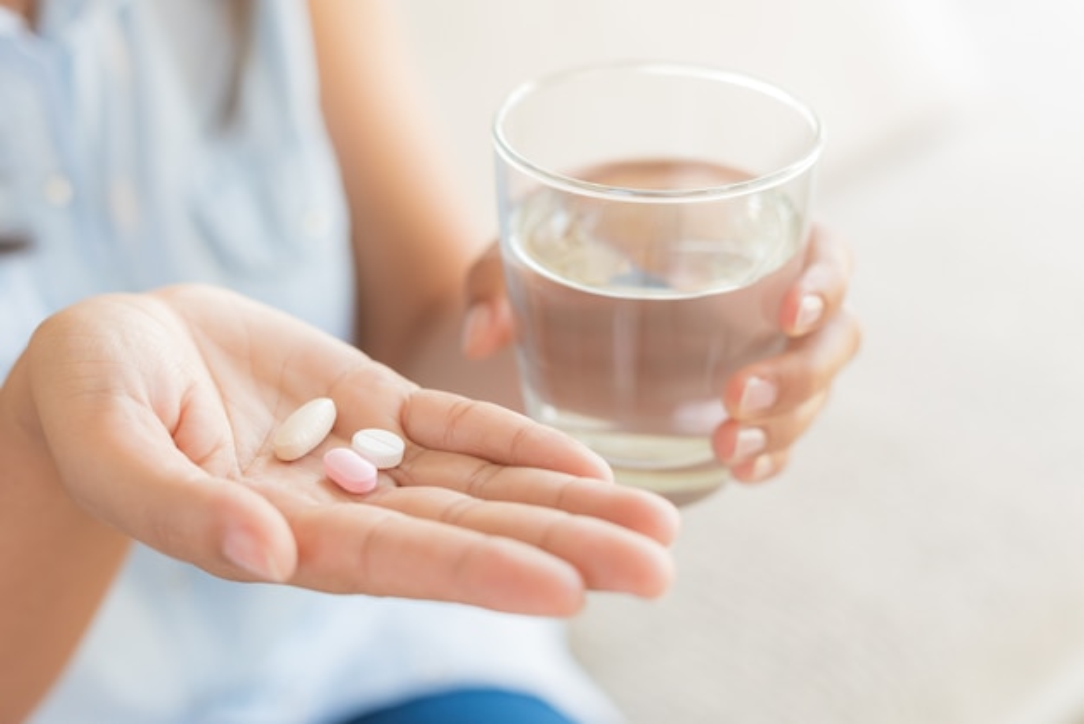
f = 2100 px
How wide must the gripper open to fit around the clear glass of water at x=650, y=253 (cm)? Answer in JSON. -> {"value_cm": 7.4}
